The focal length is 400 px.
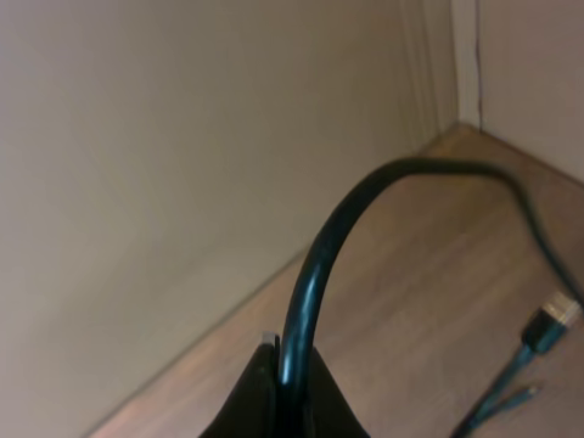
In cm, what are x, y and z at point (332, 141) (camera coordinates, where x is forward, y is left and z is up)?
(42.9, -4.4, 8.4)

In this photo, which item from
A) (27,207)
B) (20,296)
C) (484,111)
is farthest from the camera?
(484,111)

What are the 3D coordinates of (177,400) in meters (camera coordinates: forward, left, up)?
(0.479, 0.140, -0.222)

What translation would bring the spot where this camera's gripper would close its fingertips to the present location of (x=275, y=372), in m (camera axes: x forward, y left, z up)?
(-0.018, 0.002, 0.005)

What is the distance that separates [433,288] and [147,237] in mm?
301

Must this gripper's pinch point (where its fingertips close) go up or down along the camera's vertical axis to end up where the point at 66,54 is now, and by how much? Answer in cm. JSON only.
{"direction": "up", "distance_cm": 14.2}

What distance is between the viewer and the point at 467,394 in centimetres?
36.5

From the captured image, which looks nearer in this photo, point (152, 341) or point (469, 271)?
point (469, 271)

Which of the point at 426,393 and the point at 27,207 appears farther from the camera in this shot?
the point at 426,393

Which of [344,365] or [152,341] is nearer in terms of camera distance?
[344,365]

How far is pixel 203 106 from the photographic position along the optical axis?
1.068 feet

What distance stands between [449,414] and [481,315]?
0.10m

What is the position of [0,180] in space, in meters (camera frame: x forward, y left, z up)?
(0.278, 0.208, 0.027)

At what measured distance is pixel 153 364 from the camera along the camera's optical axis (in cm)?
50.0

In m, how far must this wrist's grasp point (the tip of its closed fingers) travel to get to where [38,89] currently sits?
0.26

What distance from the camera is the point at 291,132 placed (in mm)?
392

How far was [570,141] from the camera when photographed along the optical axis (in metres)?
0.39

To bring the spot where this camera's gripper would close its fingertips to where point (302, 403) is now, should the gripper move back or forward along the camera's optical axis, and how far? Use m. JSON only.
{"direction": "back", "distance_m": 0.026}

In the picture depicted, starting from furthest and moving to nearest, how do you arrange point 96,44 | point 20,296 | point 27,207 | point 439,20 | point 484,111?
point 484,111 > point 439,20 > point 20,296 > point 27,207 > point 96,44

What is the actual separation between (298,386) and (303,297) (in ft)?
0.06

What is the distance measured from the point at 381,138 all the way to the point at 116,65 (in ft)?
0.98

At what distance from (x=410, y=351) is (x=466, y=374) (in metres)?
0.06

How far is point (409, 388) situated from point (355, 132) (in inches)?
10.71

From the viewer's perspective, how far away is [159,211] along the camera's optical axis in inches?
14.40

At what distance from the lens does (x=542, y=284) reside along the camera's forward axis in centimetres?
38.7

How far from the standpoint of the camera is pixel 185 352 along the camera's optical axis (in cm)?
50.9

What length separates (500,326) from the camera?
15.08 inches
